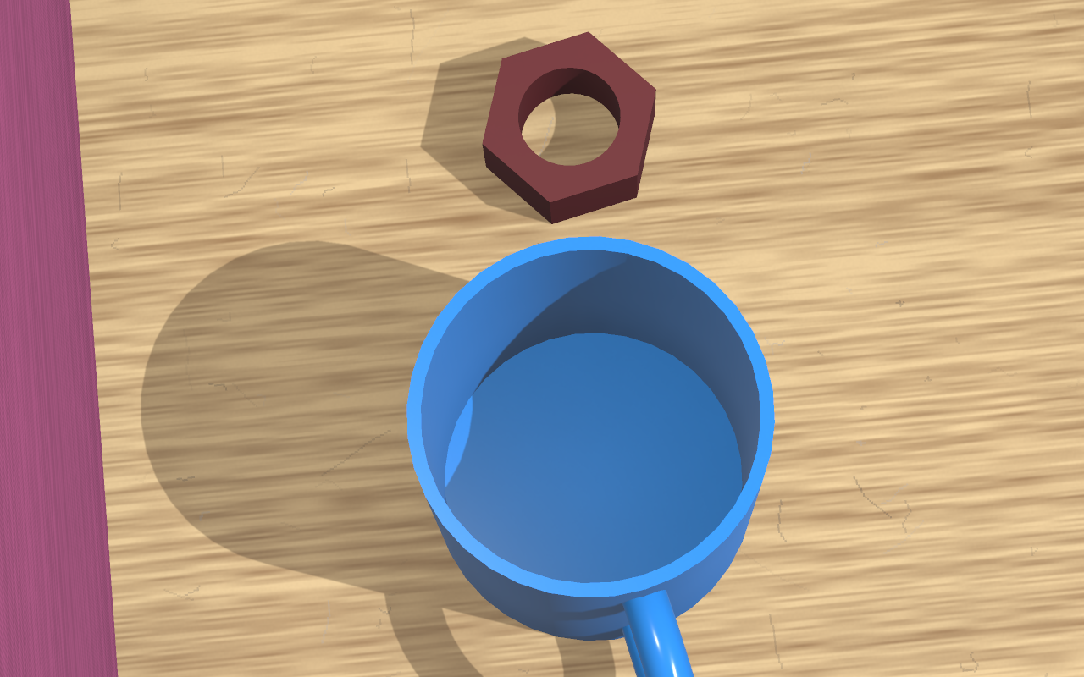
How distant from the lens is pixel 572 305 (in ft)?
2.008

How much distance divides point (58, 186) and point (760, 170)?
17.2cm

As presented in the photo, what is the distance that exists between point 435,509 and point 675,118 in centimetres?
15.0

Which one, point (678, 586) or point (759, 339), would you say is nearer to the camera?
point (678, 586)

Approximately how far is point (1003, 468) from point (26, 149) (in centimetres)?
24.4

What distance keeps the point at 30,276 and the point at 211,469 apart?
8.5cm

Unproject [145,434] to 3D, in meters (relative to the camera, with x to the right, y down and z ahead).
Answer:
(-0.097, 0.024, 0.643)

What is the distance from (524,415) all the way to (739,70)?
0.104m

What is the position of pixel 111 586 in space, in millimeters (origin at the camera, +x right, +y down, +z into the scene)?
(-104, 60, 634)

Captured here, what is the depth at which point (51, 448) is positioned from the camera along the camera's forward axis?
57.9 centimetres

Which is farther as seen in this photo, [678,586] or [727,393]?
[727,393]

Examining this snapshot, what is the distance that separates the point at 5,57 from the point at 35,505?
0.328 ft

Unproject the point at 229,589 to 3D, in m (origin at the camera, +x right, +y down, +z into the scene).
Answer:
(-0.076, 0.061, 0.634)

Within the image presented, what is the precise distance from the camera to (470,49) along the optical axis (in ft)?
2.173

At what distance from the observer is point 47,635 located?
1.809 feet

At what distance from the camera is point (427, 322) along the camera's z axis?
2.123 feet

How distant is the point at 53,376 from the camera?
591 mm

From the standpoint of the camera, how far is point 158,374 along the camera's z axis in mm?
646

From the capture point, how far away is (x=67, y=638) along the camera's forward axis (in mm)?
573

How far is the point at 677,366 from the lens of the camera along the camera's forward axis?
0.639 m

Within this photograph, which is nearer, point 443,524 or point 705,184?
point 443,524
